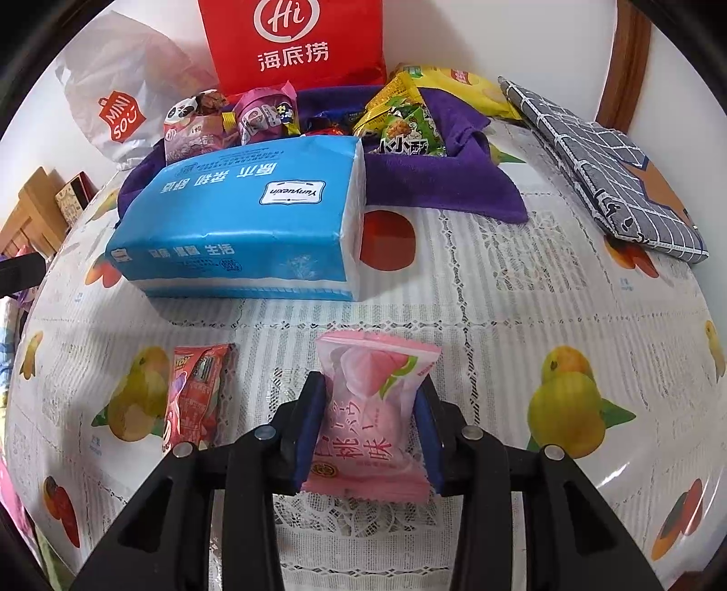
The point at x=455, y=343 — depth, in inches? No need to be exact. 5 in.
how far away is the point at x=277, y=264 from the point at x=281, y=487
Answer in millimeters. 90 mm.
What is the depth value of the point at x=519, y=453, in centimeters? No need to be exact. 7 cm.
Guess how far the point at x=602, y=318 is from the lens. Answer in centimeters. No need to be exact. 14 cm.
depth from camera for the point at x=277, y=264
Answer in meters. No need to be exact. 0.12 m.
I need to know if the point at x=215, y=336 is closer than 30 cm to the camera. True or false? True.
